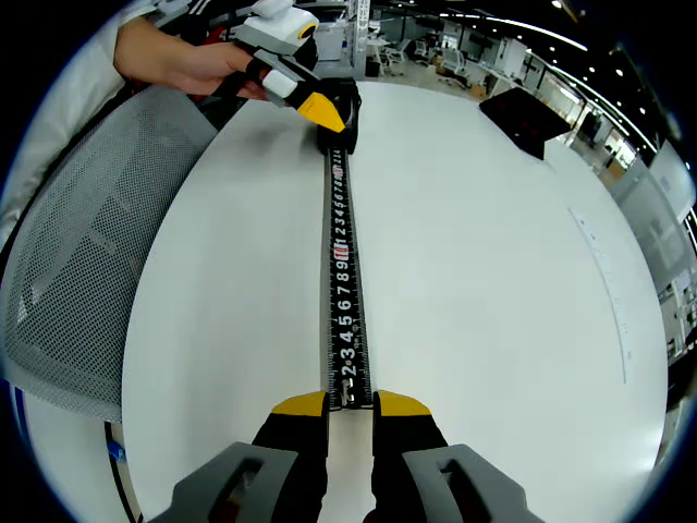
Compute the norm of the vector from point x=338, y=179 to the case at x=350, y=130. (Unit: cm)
6.8 centimetres
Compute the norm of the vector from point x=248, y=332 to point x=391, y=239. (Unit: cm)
13.2 centimetres
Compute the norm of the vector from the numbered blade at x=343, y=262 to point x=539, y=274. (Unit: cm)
20.1 centimetres
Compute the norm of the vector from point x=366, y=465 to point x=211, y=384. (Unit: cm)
11.6 centimetres
